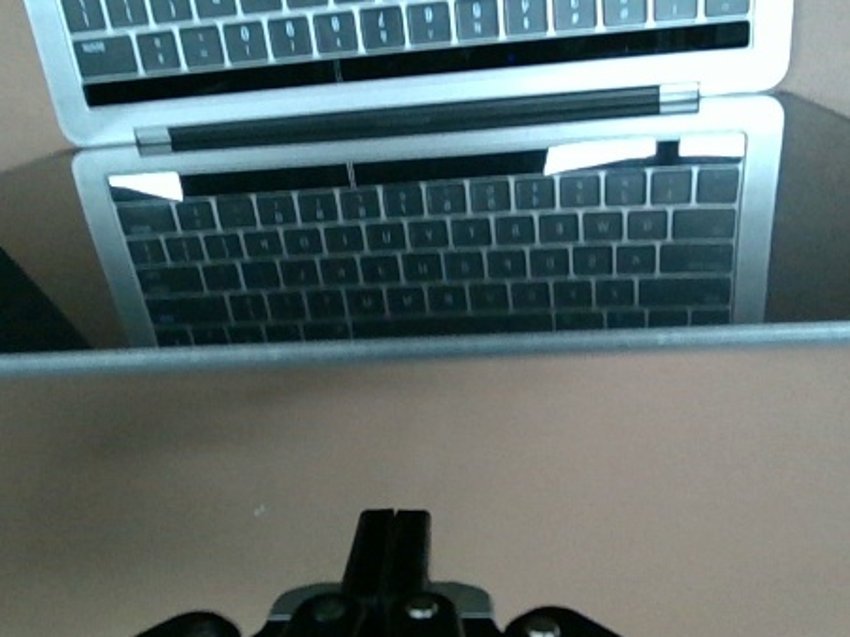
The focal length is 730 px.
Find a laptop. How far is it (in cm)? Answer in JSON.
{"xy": [394, 80], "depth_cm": 29.6}
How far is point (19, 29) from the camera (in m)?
0.308
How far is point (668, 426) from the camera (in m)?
0.348
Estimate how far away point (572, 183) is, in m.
0.299
